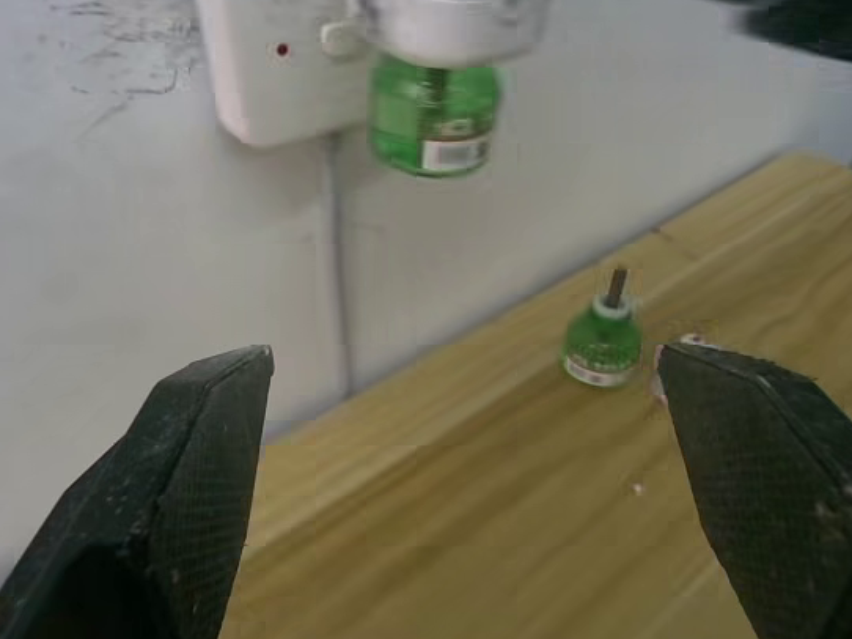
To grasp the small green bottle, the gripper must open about 4.0 cm.
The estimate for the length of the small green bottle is 6.9 cm.
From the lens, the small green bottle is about 35.3 cm away.
